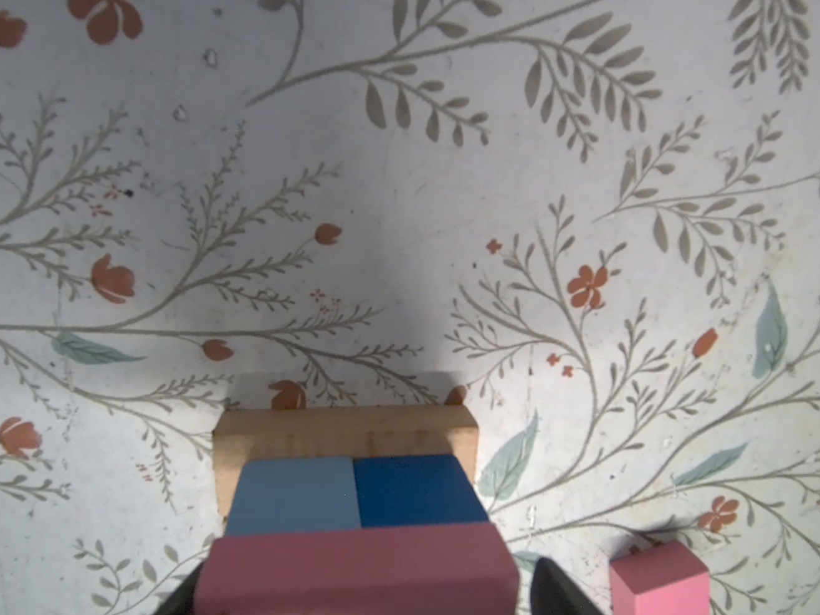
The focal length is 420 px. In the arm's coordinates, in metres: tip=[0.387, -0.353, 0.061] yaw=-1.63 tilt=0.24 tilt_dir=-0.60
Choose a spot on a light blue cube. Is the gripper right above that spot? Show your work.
Light blue cube: at (294, 494)
Where the gripper would land: (371, 587)
Gap right in the image ≈ -0.018 m
Gap up in the image ≈ 0.014 m
Image right, in the arm's axes = (cos(yaw), sin(yaw)) = (cos(-1.63), sin(-1.63)) = (-0.059, -0.998)
Image up, in the arm's axes = (-sin(yaw), cos(yaw)) = (0.998, -0.059)
Move = gap right × image right + gap up × image up = -0.018 × (-0.059, -0.998) + 0.014 × (0.998, -0.059) = (0.015, 0.017) m
New position = tip + move = (0.387, -0.353) + (0.015, 0.017) = (0.402, -0.336) m
Distance to move = √(0.015² + 0.017²) = 0.023 m
Lined up (within 0.02 m)? 0.023 ≥ 0.02, so no
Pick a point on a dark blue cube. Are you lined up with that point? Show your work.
Dark blue cube: at (417, 491)
Where the gripper would land: (371, 587)
Gap right in the image ≈ 0.013 m
Gap up in the image ≈ 0.013 m
Image right, in the arm's axes = (cos(yaw), sin(yaw)) = (cos(-1.63), sin(-1.63)) = (-0.059, -0.998)
Image up, in the arm's axes = (-sin(yaw), cos(yaw)) = (0.998, -0.059)
Move = gap right × image right + gap up × image up = 0.013 × (-0.059, -0.998) + 0.013 × (0.998, -0.059) = (0.012, -0.014) m
New position = tip + move = (0.387, -0.353) + (0.012, -0.014) = (0.399, -0.367) m
Distance to move = √(0.012² + (-0.014)²) = 0.018 m
Lined up (within 0.02 m)? 0.018 < 0.02, so yes
